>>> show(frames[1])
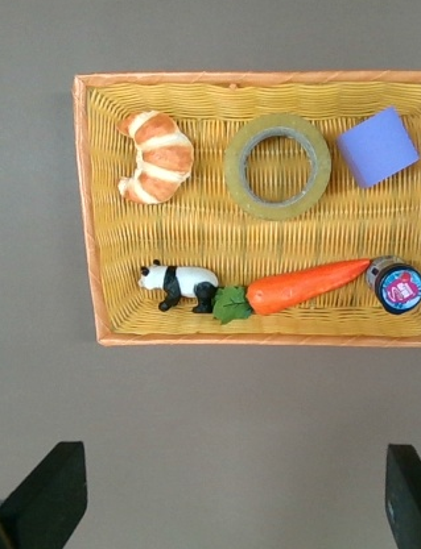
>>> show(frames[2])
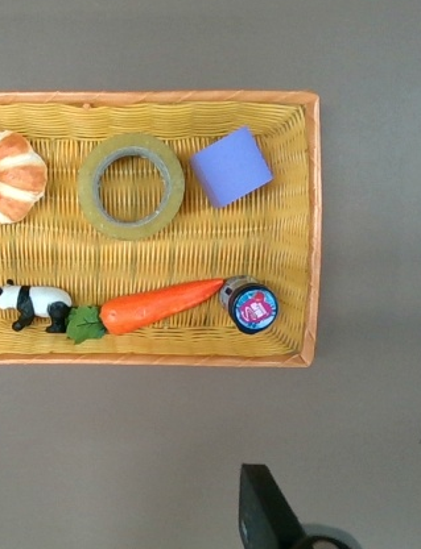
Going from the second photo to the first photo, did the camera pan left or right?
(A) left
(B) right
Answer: (A) left
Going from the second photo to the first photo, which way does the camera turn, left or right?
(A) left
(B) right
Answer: (A) left
